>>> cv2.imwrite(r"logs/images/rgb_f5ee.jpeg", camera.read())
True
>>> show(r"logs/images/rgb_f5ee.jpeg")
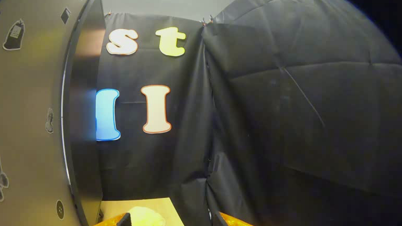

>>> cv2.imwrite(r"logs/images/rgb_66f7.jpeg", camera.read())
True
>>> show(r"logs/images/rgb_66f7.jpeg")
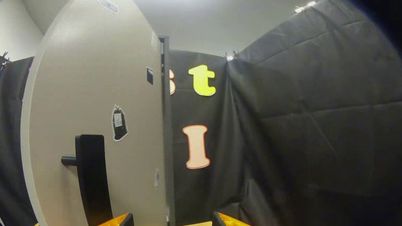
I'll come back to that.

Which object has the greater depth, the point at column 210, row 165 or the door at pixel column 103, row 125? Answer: point at column 210, row 165
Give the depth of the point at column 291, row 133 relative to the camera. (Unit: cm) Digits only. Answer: 74.2
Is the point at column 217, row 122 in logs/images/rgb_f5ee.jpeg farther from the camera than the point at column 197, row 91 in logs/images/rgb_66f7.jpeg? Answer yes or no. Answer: no
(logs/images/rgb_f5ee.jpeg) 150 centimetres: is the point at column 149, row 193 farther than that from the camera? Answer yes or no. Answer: no
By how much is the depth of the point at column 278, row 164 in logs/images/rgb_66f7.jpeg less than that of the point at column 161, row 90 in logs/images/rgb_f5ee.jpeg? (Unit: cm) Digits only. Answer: 12.7
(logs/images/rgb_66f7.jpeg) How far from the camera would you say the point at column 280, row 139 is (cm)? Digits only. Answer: 81.4
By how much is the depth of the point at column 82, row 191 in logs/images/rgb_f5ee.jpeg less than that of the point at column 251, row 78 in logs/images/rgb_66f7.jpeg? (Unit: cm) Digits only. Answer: 80.2
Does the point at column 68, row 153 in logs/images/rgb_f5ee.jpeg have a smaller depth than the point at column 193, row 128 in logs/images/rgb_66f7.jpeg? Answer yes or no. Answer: yes
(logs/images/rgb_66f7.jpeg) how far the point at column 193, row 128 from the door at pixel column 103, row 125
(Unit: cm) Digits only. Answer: 88.9
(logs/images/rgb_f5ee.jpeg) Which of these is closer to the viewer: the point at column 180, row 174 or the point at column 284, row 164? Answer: point at column 284, row 164
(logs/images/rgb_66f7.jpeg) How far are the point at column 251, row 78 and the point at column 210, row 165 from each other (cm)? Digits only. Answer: 70.1
